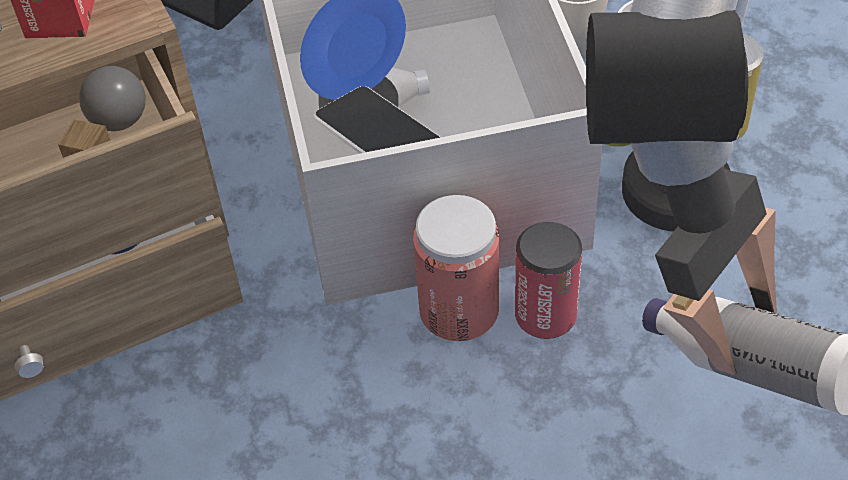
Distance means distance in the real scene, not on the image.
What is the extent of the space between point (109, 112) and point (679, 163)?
64.2 centimetres

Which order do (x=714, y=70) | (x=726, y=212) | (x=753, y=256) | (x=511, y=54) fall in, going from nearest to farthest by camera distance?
(x=714, y=70)
(x=726, y=212)
(x=753, y=256)
(x=511, y=54)

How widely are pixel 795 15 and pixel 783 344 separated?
2.505ft

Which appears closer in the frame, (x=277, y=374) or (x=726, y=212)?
(x=726, y=212)

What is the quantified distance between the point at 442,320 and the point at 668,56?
547 millimetres

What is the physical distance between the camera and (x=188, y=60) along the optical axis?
5.535 ft

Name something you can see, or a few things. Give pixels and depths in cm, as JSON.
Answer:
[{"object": "ball", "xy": [112, 98], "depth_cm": 133.5}, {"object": "plate", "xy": [351, 45], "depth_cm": 157.0}]

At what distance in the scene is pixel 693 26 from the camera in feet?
2.951

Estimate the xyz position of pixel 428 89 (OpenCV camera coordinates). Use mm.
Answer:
(5, -180, 1596)

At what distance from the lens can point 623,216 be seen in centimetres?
150.1

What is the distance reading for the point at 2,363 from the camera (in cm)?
132.8

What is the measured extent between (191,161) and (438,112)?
0.439 m

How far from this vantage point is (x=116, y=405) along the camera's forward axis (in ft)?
4.518

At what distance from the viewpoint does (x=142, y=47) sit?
125.8 centimetres

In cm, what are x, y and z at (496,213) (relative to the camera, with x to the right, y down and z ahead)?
(7.5, -2.8, 138.7)

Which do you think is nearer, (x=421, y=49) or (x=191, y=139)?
(x=191, y=139)

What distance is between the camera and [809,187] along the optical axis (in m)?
1.515

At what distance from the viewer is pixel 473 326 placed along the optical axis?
138.3 centimetres
